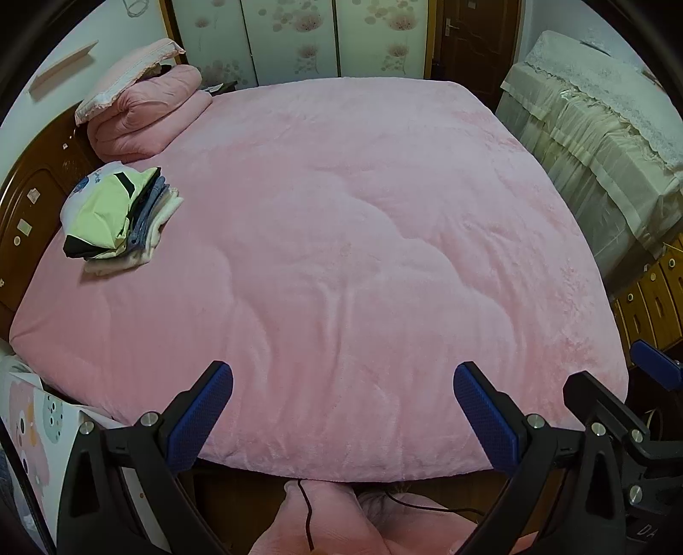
How far off is the surface at (448, 245) from whoever took this picture (cm)? Answer in a sentence.
The z-distance from the camera to the surface at (448, 245) is 50.6 centimeters.
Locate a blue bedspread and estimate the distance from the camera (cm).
This image doesn't seem to have a blue bedspread in it.
How far from the camera would you say the pink plush cover @ (341, 222) is (cm)? Answer in a sentence.
In camera coordinates, the pink plush cover @ (341, 222) has a depth of 54.9 centimeters.
